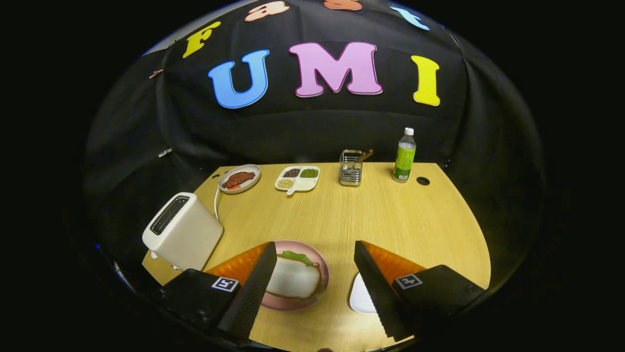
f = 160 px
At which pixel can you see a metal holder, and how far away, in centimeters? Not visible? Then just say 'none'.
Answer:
(350, 167), 50cm
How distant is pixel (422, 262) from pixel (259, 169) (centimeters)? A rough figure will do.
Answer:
69cm
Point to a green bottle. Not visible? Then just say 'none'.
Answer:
(405, 156)
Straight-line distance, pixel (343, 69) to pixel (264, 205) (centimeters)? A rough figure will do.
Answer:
65cm
